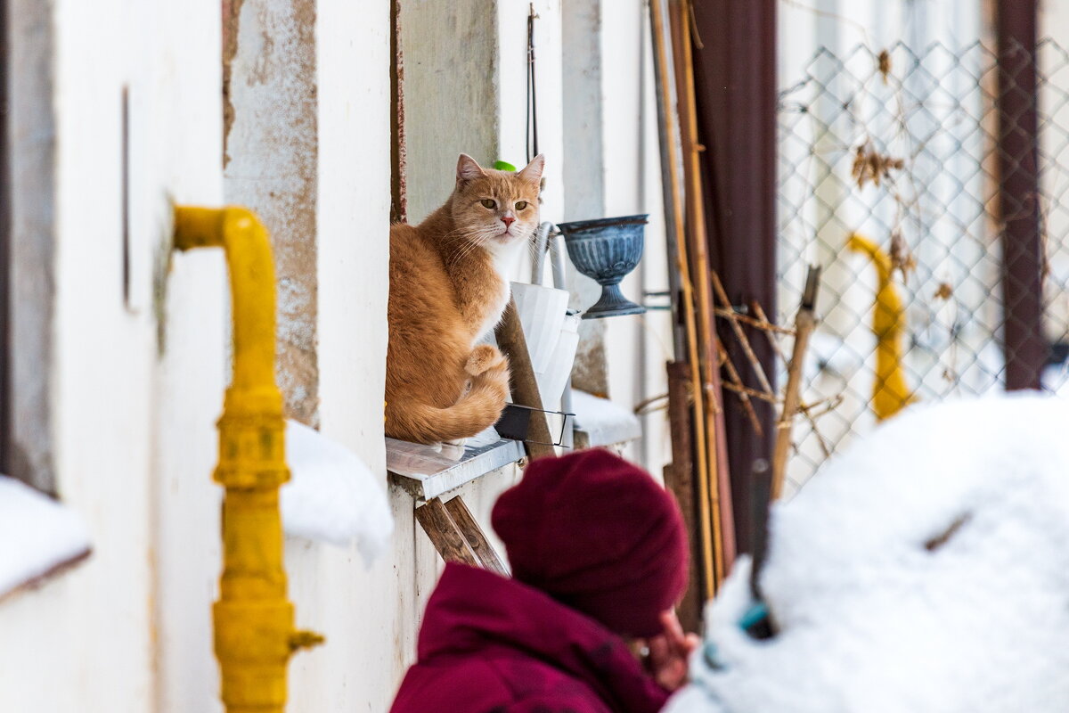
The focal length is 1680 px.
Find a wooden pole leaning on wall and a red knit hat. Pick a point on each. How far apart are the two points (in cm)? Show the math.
Wooden pole leaning on wall: at (795, 379), depth: about 336.5 cm
Red knit hat: at (597, 537), depth: about 193.6 cm
Gap in the image plane: about 47.9 cm
Depth gap = 336.5 - 193.6 = 142.9 cm
Distance = sqrt(gap in the image plane^2 + depth gap^2) = sqrt(47.9^2 + 142.9^2) = 150.7 cm
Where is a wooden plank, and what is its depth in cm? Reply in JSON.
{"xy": [523, 381], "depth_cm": 283.6}
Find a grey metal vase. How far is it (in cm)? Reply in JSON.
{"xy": [606, 258], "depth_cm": 308.0}
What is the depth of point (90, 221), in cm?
169.1
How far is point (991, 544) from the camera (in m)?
1.524
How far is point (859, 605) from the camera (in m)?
1.508
